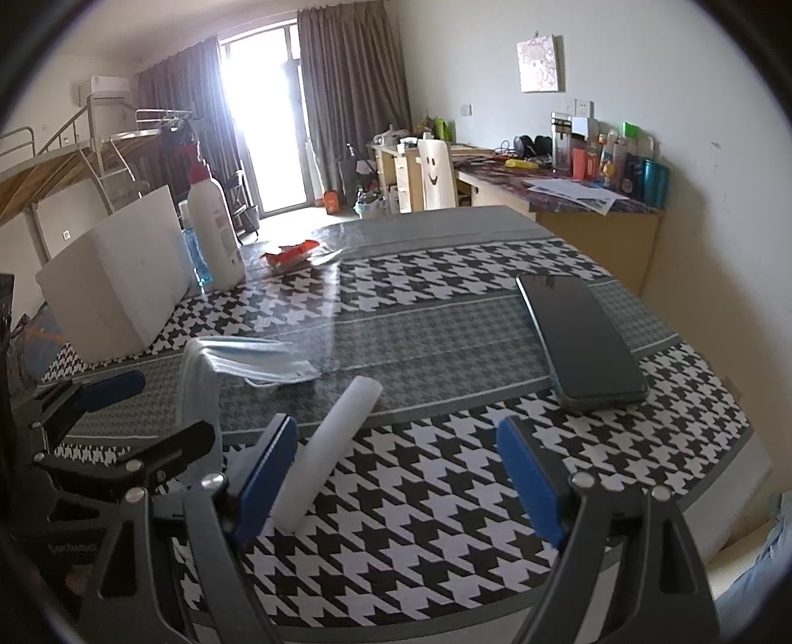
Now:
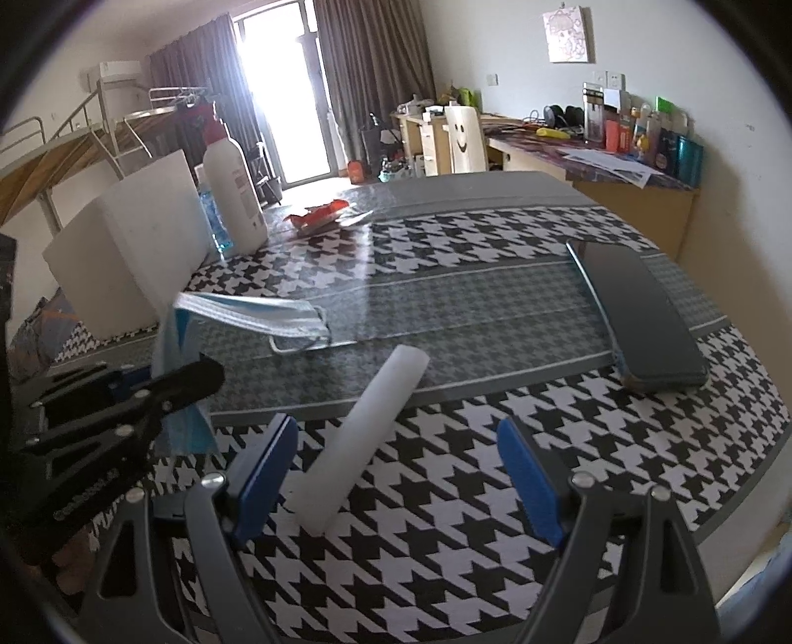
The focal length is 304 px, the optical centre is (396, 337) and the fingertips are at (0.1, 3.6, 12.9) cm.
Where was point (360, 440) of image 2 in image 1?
[324, 455]
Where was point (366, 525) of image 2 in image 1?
[328, 525]
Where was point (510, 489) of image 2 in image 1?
[450, 495]
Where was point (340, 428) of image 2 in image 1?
[307, 445]
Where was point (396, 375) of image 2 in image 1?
[353, 402]
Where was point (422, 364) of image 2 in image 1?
[377, 393]
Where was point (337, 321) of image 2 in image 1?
[306, 355]
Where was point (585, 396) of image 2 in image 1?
[522, 416]
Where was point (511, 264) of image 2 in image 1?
[463, 300]
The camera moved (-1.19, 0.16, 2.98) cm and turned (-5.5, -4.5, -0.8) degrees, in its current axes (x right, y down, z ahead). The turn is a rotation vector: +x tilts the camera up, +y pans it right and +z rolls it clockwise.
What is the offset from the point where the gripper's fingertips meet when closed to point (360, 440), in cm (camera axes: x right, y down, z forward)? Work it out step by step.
Same point in image 1: (324, 455)
Lens distortion: too large to triangulate
Depth by eye: about 13.5 cm
Right of the camera: about -1.7 cm
Down from the camera: about 4.8 cm
From the fingertips = (right, down, depth) - fingertips = (-1.7, 4.8, 13.5) - (0.1, 3.6, 12.9) = (-1.8, 1.2, 0.6) cm
Would the fingertips close on that exact spot? maybe
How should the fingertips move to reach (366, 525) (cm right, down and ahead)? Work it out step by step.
Same point in image 1: (328, 525)
Lens distortion: too large to triangulate
Depth by eye: about 11.4 cm
Right of the camera: about -1.3 cm
Down from the camera: about 8.2 cm
From the fingertips = (right, down, depth) - fingertips = (-1.3, 8.2, 11.4) - (0.1, 3.6, 12.9) = (-1.4, 4.6, -1.5) cm
Would the fingertips close on that exact spot? no
